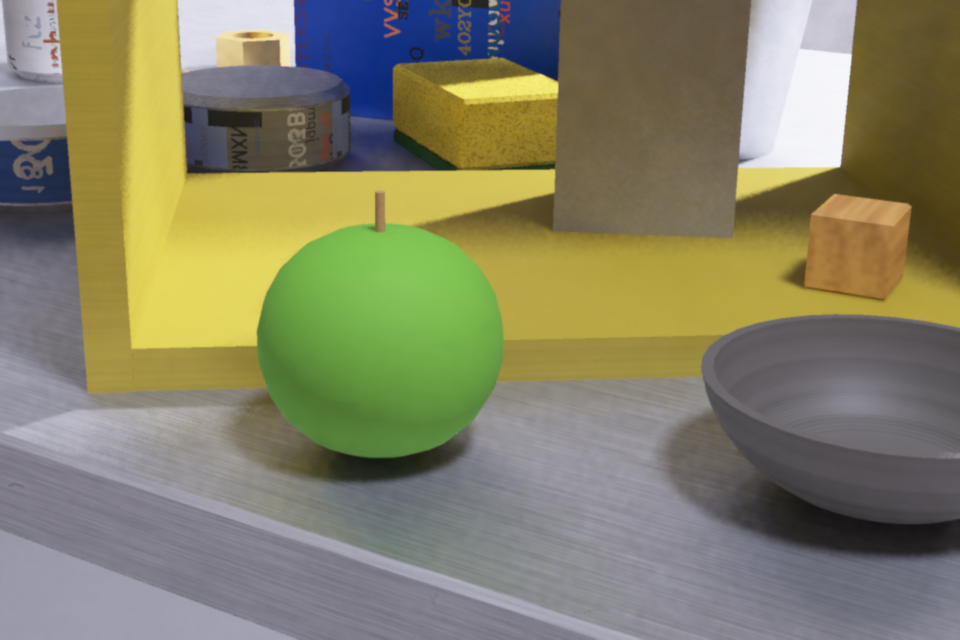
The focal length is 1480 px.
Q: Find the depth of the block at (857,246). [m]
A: About 0.460 m from the camera.
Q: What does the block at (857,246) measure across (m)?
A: 0.032 m or so.
